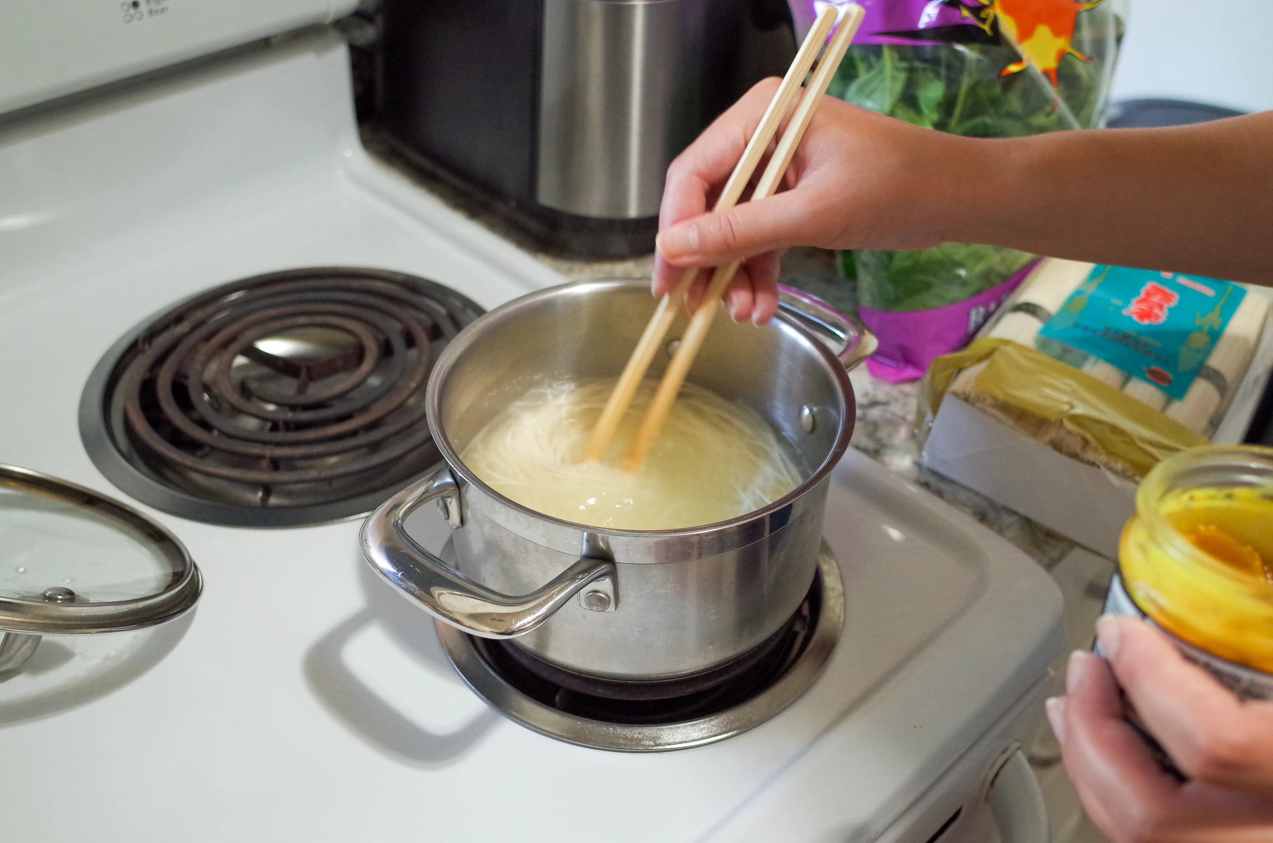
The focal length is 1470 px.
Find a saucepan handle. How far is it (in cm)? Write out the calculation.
Location: (449, 581)
Endpoints: (363, 523), (551, 614)
Size in pixels = √((551 − 363)² + (614 − 523)²) = 209 px
Real size ≈ 8.7 cm
Distance = focal length × real size / size in pixels = 1470 × 8.7 / 209 = 61.2 cm
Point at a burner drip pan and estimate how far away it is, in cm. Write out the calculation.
Location: (658, 698)
Endpoints: (483, 698), (826, 660)
Size in pixels = √((826 − 483)² + (698 − 660)²) = 345 px
Real size ≈ 16.6 cm
Distance = focal length × real size / size in pixels = 1470 × 16.6 / 345 = 70.7 cm
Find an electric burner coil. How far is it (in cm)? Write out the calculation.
Location: (275, 398)
Endpoints: (88, 448), (477, 314)
Size in pixels = √((477 − 88)² + (448 − 314)²) = 411 px
Real size ≈ 23.7 cm
Distance = focal length × real size / size in pixels = 1470 × 23.7 / 411 = 84.8 cm
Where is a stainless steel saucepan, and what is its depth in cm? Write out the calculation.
Location: (621, 567)
Endpoints: (388, 579), (851, 403)
Size in pixels = √((851 − 388)² + (579 − 403)²) = 495 px
Real size ≈ 22.3 cm
Distance = focal length × real size / size in pixels = 1470 × 22.3 / 495 = 66.2 cm
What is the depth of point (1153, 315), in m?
0.883
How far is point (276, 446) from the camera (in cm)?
80.4
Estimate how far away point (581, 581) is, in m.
0.609
